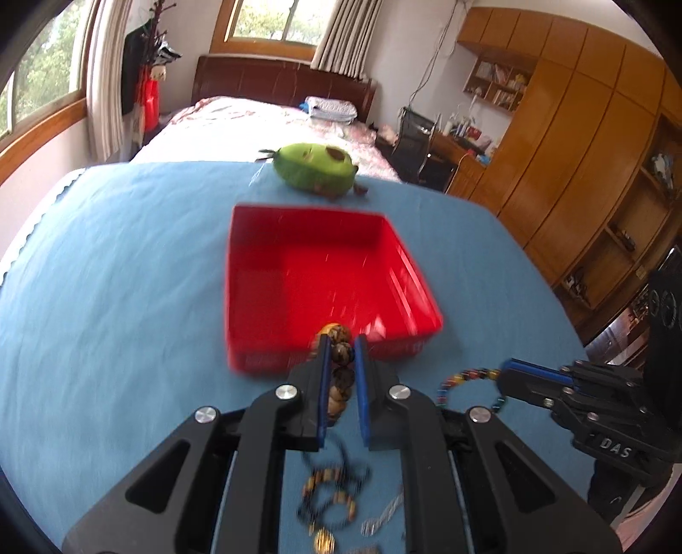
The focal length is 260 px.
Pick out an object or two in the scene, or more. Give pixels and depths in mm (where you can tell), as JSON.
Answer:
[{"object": "brown wooden bead bracelet", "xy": [341, 375]}, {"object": "blue cloth", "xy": [106, 277]}, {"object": "empty red box", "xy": [324, 273], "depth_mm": 394}, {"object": "gold pendant", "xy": [324, 542]}, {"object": "green plush toy", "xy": [315, 168], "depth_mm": 493}]

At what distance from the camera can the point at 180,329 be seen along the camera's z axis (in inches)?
10.38

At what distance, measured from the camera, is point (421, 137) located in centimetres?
195.7

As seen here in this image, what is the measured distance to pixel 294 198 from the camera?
0.51 m

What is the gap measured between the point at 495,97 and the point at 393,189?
265.8cm

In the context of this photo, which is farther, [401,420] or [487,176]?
[487,176]

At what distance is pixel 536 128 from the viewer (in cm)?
129.4

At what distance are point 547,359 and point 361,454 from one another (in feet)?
1.48

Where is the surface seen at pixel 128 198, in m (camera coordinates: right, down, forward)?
(-0.433, -0.166, 0.379)

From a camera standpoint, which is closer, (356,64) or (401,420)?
(401,420)

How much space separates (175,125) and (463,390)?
88.25 inches

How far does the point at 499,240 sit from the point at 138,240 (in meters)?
0.89

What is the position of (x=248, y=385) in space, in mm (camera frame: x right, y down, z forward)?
(-100, 111, 250)

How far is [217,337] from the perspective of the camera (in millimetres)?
275

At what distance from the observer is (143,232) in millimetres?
339

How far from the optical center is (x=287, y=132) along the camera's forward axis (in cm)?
170.8

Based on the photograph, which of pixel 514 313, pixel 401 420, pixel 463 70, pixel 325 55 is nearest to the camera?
pixel 401 420

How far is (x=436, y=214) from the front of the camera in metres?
0.65
